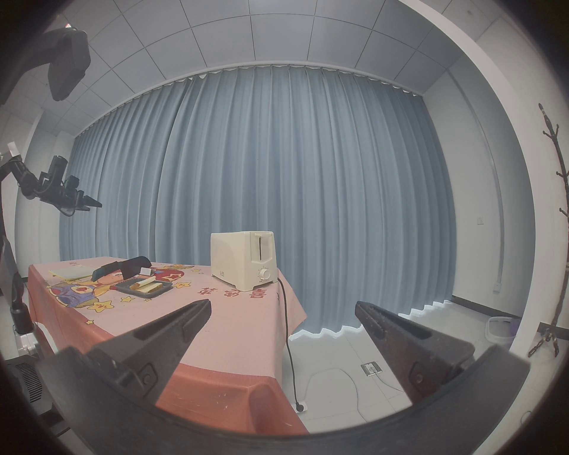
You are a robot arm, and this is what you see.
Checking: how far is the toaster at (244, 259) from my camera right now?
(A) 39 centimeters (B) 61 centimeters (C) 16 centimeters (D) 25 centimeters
A
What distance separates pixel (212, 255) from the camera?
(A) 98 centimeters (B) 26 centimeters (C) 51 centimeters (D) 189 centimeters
C
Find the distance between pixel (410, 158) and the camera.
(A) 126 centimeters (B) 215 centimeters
A
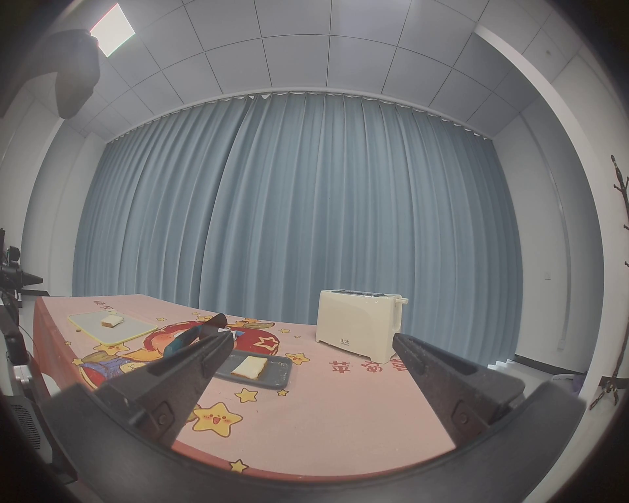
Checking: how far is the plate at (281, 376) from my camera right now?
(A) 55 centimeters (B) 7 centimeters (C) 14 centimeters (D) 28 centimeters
D
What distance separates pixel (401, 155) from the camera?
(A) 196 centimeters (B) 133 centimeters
B
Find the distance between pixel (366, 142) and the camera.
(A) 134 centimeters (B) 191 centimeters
A
